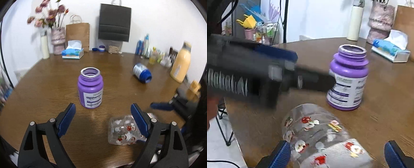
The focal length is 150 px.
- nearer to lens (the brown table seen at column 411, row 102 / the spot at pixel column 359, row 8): the brown table seen at column 411, row 102
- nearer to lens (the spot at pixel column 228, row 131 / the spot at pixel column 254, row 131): the spot at pixel column 254, row 131
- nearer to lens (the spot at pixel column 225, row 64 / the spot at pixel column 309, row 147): the spot at pixel column 225, row 64
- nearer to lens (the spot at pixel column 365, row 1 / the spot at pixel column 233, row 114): the spot at pixel column 233, row 114
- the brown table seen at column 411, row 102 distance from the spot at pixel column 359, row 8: 56.2 cm
